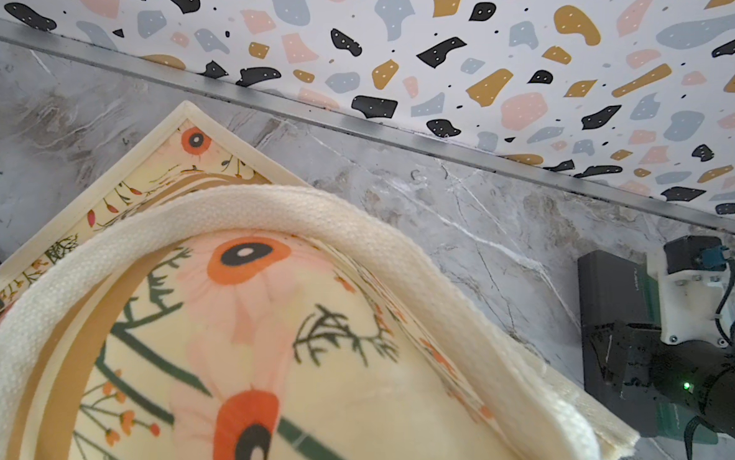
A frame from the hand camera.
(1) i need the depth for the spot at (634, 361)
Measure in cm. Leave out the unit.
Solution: 48.0
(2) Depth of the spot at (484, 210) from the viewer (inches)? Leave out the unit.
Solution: 22.3
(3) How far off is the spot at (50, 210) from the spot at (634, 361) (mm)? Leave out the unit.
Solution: 580
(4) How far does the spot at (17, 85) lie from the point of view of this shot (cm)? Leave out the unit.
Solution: 34.8
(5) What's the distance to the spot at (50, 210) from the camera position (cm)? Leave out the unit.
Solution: 32.6
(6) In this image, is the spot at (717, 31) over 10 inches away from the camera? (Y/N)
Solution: Y.
